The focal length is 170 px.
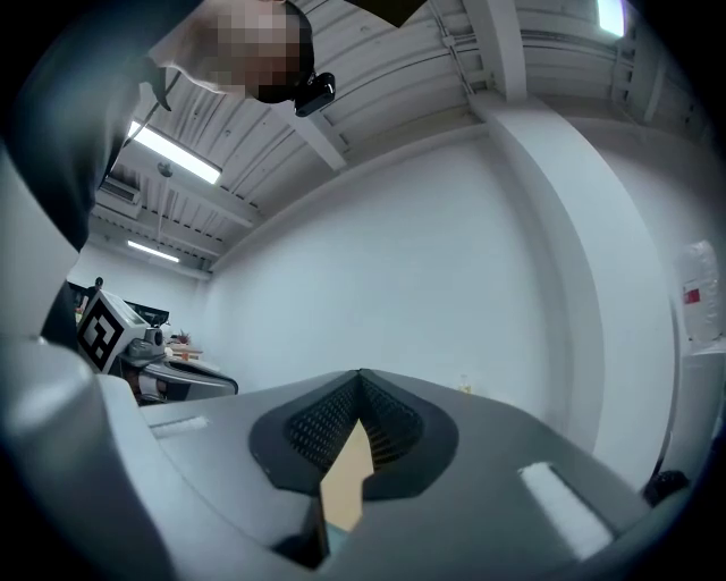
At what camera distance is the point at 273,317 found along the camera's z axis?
5.216 ft

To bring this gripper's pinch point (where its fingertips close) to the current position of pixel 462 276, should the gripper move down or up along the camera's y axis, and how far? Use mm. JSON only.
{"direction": "up", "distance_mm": 112}

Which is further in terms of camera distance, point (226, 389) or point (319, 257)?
point (319, 257)

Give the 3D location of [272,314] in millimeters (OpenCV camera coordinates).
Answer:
(-913, 288, 1612)

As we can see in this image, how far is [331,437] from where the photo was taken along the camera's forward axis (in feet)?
0.242

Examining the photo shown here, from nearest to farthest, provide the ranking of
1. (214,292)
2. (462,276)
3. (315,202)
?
(462,276), (315,202), (214,292)

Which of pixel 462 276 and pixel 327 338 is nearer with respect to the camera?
pixel 462 276

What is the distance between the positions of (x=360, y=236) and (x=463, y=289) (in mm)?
849

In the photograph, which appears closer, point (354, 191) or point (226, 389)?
point (226, 389)

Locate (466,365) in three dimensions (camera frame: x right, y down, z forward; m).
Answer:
(0.536, 0.407, 0.749)

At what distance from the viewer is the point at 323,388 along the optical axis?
8.1 centimetres

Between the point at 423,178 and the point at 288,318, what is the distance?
165.9 centimetres

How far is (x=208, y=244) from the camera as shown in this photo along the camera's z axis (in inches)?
107.38

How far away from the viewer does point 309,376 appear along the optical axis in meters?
1.189

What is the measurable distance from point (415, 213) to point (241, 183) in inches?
85.55

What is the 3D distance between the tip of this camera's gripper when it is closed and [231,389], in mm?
158

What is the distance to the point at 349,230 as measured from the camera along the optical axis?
4.575ft

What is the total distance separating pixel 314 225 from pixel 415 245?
108.6 centimetres

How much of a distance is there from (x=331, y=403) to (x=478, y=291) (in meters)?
0.987

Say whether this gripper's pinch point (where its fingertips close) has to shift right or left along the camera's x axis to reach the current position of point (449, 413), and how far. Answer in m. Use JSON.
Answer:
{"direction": "right", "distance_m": 0.041}

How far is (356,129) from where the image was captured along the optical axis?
140.0 centimetres

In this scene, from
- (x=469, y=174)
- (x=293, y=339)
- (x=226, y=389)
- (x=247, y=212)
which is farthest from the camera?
(x=247, y=212)

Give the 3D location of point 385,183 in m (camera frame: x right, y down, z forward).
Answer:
(0.201, -0.911, 1.359)

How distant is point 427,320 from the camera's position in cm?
92.0

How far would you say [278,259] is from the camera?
1828 mm

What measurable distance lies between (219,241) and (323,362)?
3623mm

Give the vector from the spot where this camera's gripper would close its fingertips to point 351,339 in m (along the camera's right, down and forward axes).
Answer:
(-0.068, 0.304, 1.007)
